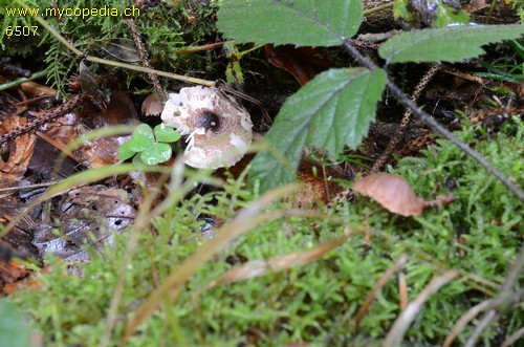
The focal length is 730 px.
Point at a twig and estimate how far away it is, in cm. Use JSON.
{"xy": [405, 118], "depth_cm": 30.2}
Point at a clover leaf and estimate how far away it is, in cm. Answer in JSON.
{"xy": [149, 145], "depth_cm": 33.3}
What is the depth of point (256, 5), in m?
0.28
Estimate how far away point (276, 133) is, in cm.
24.7
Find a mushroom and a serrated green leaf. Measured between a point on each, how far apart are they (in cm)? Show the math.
Mushroom: at (209, 126), depth ≈ 34.1 cm
Serrated green leaf: at (319, 122), depth ≈ 24.4 cm
Gap in the image plane ≈ 4.4 cm
Depth gap = 34.1 − 24.4 = 9.7 cm
Total distance = √(gap in the image plane² + depth gap²) = √(4.4² + 9.7²) = 10.7 cm
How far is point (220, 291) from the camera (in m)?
0.22
